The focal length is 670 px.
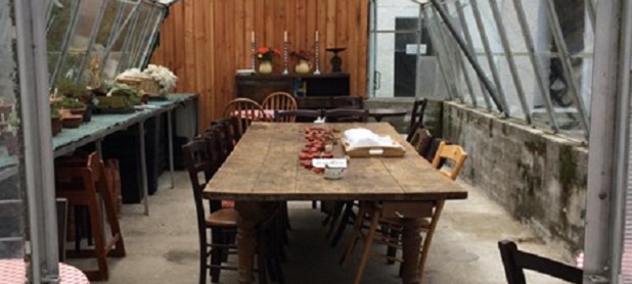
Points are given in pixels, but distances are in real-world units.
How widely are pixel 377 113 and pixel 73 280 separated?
5.94 m

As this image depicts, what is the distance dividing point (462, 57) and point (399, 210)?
4.99m

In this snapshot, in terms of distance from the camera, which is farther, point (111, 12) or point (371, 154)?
point (111, 12)

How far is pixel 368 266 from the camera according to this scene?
455cm

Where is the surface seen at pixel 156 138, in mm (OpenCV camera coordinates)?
(-1730, -39, 7231)

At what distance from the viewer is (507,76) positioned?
6.37 m

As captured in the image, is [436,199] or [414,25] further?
[414,25]

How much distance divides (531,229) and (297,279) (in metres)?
2.16

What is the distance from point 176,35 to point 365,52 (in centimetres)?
276

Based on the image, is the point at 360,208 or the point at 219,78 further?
the point at 219,78

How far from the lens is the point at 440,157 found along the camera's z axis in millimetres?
4393

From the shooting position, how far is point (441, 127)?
926cm

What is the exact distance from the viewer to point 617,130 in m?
1.57

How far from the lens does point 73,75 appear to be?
635 centimetres

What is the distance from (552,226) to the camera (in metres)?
4.93

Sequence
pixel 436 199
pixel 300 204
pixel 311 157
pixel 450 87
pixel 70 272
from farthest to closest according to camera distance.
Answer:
pixel 450 87, pixel 300 204, pixel 311 157, pixel 436 199, pixel 70 272

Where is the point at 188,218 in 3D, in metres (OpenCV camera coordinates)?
(-1.12, 0.67, 5.86)

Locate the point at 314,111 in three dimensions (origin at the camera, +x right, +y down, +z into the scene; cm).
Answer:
(-2, -35, 777)

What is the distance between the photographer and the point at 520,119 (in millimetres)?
6240

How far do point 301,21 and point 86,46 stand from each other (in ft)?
12.7

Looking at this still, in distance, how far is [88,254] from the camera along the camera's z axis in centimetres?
456

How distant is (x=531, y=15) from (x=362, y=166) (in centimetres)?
224

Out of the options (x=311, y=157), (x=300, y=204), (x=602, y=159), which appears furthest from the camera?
(x=300, y=204)
